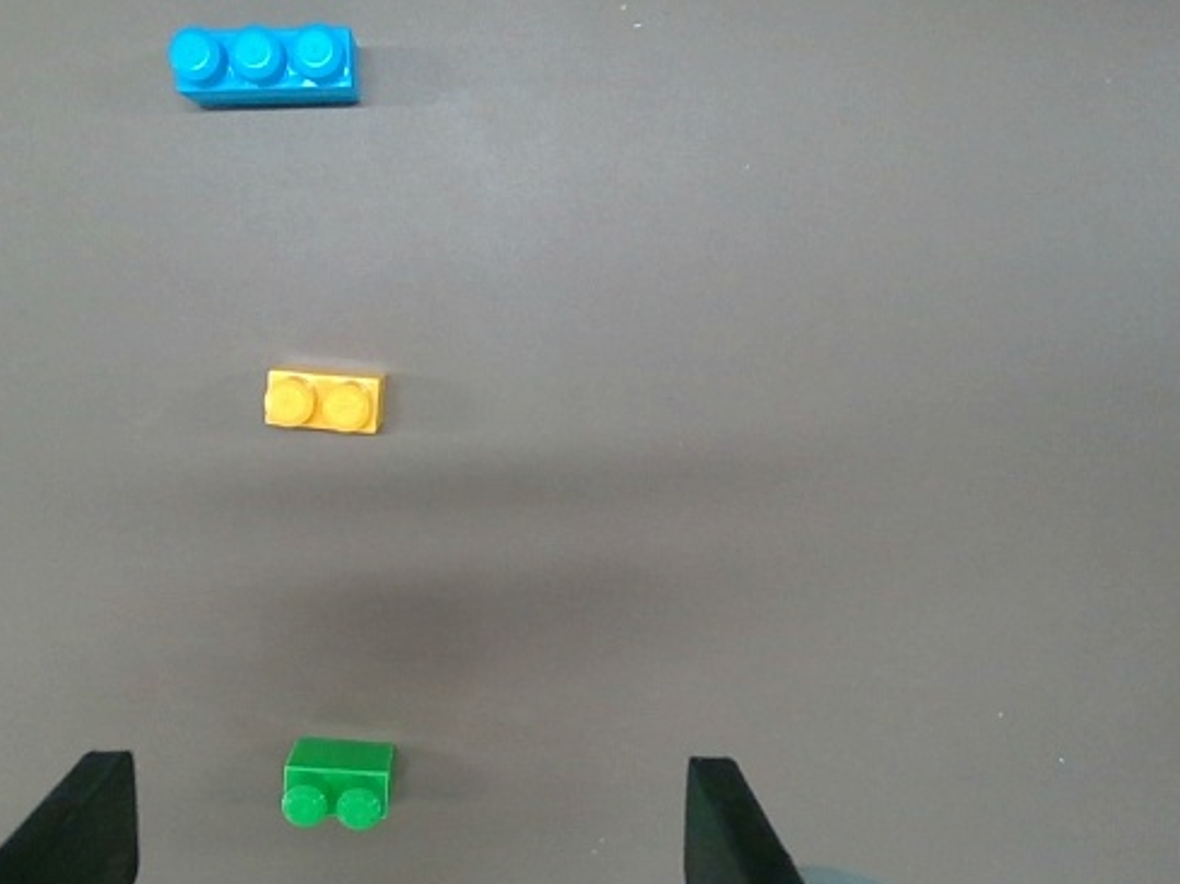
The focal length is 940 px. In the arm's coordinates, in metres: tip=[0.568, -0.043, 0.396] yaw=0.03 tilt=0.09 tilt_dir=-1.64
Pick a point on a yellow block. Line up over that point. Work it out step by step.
Yellow block: at (304, 401)
Spot straight below the gripper: (463, 410)
Offset right in the image ≈ -0.087 m
Offset up in the image ≈ 0.015 m
Image right, in the arm's axes = (cos(yaw), sin(yaw)) = (cos(0.03), sin(0.03)) = (1.000, 0.030)
Image up, in the arm's axes = (-sin(yaw), cos(yaw)) = (-0.030, 1.000)
Move = offset right × image right + offset up × image up = -0.087 × (1.000, 0.030) + 0.015 × (-0.030, 1.000) = (-0.087, 0.012) m
Goal = tip + move = (0.568, -0.043) + (-0.087, 0.012) = (0.481, -0.031) m
Distance to move = √((-0.087)² + 0.012²) = 0.088 m
Already lined up (within 0.02 m)? 0.088 ≥ 0.02, so no
